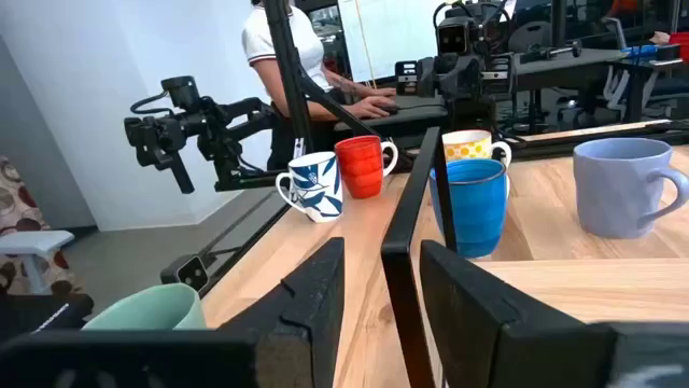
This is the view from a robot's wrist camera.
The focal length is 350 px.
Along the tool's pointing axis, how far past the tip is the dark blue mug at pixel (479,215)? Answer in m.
0.261 m
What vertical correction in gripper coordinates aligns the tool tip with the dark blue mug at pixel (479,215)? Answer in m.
0.101 m down
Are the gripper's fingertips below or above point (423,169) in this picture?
below
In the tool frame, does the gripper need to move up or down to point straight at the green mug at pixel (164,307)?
down
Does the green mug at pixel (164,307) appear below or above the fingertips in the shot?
below
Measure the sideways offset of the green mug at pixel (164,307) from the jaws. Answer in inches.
6.8 in left
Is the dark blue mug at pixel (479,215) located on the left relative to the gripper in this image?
nope
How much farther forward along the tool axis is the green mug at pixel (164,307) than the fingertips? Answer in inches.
5.9 in
